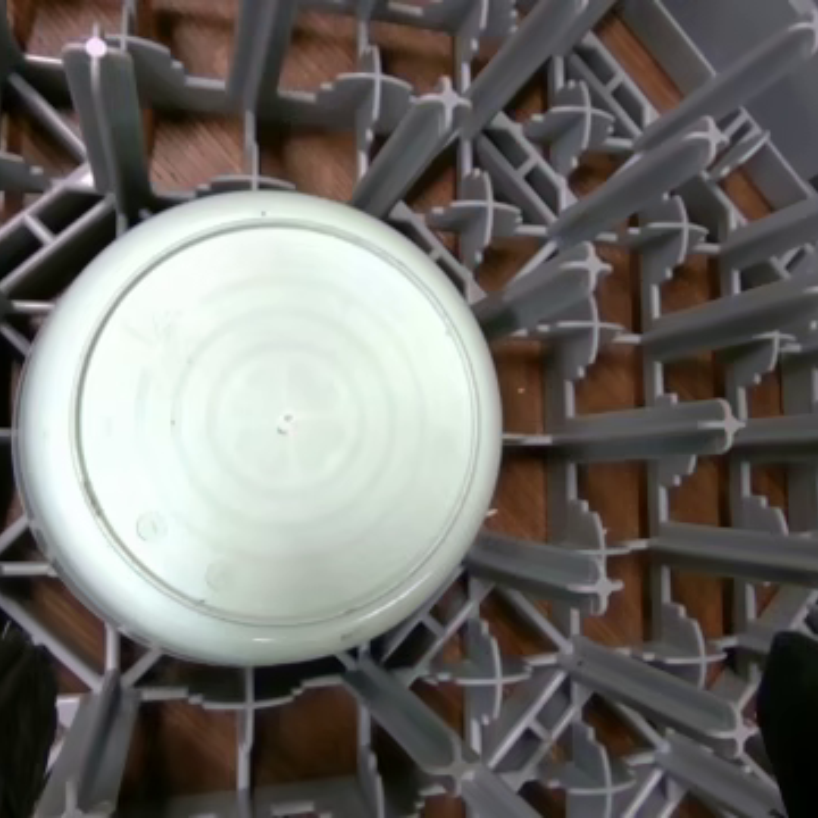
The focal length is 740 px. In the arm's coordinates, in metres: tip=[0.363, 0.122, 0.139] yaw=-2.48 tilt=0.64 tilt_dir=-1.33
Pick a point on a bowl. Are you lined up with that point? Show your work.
Bowl: at (260, 428)
Spot straight below the gripper: (323, 611)
Gap right in the picture ≈ -0.012 m
Gap up in the picture ≈ 0.036 m
Picture right, in the arm's axes = (cos(yaw), sin(yaw)) = (cos(-2.48), sin(-2.48)) = (-0.789, -0.614)
Picture up, in the arm's axes = (-sin(yaw), cos(yaw)) = (0.614, -0.789)
Move = gap right × picture right + gap up × picture up = -0.012 × (-0.789, -0.614) + 0.036 × (0.614, -0.789) = (0.032, -0.021) m
Target = tip + move = (0.363, 0.122) + (0.032, -0.021) = (0.395, 0.101) m
Distance to move = √(0.032² + (-0.021)²) = 0.038 m
Lined up (within 0.02 m)? 0.038 ≥ 0.02, so no
